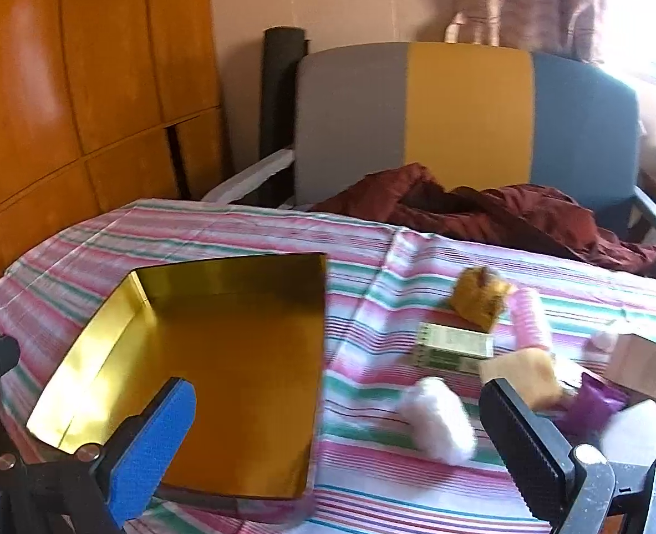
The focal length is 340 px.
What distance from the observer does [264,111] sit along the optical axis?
1.167 meters

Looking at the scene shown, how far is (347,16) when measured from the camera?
104.2cm

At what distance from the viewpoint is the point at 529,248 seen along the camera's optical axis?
50.7 cm

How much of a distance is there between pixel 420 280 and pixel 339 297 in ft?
0.351

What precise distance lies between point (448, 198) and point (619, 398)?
49.7cm

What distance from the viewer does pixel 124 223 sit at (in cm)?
70.8

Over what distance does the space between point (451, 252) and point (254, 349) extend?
302 millimetres

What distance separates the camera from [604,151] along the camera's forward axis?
708 mm

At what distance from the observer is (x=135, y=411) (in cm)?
28.1

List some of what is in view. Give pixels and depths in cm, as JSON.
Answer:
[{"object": "table", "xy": [393, 518], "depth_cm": 18.6}]

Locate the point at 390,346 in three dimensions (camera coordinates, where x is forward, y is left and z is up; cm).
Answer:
(33.5, -6.3, -8.0)

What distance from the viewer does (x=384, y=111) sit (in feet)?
3.118

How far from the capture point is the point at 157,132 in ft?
3.610

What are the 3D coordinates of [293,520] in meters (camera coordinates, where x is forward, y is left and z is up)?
(0.186, 0.025, -0.172)

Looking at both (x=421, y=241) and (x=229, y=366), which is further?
(x=421, y=241)

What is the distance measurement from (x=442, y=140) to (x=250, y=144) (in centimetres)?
92.4

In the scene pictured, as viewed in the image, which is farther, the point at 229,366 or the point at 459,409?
the point at 229,366

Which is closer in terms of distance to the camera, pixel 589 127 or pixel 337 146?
pixel 589 127
